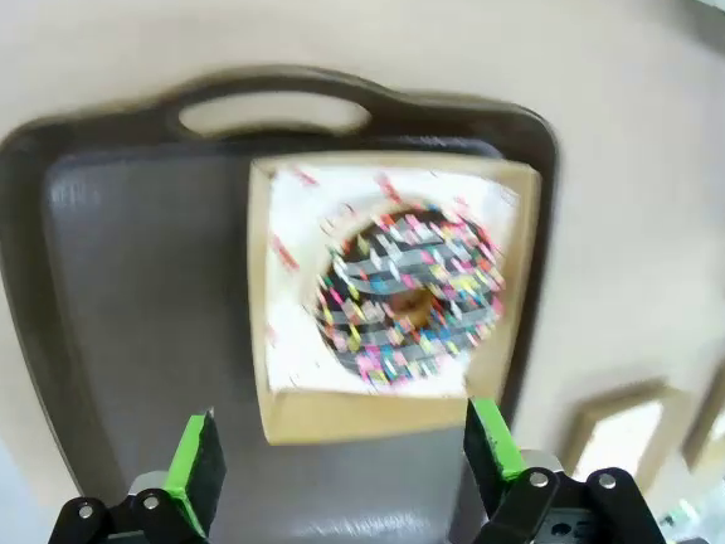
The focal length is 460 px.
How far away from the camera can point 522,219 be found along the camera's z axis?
0.222m

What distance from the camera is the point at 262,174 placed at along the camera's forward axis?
207 millimetres

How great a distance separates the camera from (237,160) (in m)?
0.215

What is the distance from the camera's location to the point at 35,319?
202mm

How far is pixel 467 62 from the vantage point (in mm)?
223

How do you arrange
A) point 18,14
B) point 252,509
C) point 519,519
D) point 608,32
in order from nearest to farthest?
point 519,519 → point 18,14 → point 608,32 → point 252,509

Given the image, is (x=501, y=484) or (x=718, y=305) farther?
(x=718, y=305)

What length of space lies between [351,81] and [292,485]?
259 mm

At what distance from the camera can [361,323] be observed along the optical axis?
206 mm

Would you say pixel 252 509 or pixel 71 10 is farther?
pixel 252 509

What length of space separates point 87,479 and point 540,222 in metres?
0.323

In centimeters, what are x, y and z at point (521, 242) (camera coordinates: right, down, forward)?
(8.1, -1.5, 22.4)

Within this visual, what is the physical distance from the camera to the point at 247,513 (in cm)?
29.5

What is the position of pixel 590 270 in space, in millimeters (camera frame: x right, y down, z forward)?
(158, -1, 289)

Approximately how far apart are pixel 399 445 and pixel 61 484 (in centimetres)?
25.1

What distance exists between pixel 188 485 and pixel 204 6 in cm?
20.4

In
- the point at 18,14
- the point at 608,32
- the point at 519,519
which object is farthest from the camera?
the point at 608,32

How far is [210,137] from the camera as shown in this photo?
0.679ft

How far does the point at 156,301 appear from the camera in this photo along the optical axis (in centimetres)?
22.9

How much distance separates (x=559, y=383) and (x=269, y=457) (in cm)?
21.8

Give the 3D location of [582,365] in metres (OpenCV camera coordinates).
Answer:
(0.169, 0.072, 0.319)

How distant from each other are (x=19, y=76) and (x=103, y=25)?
5.4 centimetres
